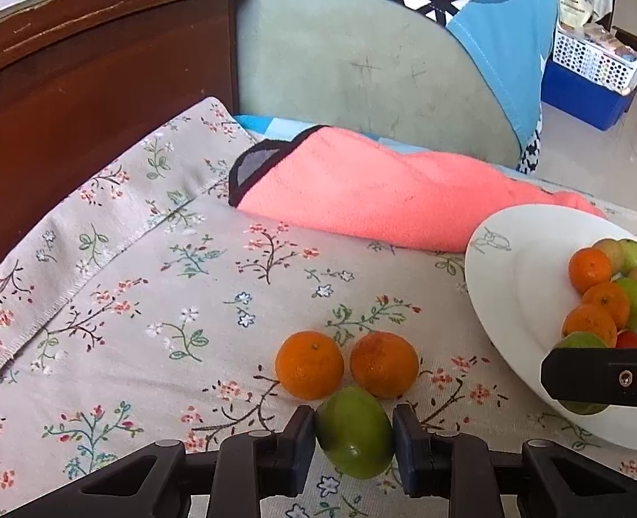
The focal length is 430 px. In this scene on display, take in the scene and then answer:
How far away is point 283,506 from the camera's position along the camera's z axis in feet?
0.499

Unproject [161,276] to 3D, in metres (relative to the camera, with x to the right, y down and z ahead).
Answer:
(-0.099, 0.009, 0.256)

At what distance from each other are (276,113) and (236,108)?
0.168 ft

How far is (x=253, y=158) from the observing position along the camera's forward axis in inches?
14.05

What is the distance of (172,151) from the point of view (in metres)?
0.337

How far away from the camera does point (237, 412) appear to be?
185 millimetres

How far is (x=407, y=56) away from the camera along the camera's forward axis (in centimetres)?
37.0

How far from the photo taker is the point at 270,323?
0.226 meters

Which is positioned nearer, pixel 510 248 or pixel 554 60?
pixel 510 248

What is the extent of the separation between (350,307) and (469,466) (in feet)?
0.521

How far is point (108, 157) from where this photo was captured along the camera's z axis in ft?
1.004

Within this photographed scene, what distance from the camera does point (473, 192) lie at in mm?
294

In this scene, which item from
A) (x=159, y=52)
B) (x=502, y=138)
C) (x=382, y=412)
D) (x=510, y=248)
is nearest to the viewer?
(x=382, y=412)

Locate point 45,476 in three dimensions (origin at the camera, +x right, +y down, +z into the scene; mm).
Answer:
(-135, 97, 154)

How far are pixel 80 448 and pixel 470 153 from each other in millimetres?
406

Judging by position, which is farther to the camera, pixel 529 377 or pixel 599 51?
pixel 599 51

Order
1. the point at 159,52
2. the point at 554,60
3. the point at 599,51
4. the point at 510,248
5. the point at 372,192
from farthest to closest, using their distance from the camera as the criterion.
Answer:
the point at 554,60 > the point at 599,51 > the point at 159,52 > the point at 372,192 > the point at 510,248

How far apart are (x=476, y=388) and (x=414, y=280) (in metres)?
0.083

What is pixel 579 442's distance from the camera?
16.3 cm

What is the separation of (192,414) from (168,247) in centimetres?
13.2

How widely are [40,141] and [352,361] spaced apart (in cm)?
25.1

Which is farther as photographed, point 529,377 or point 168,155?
point 168,155

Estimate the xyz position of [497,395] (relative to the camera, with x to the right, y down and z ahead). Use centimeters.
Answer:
(8.7, 6.5, 18.7)
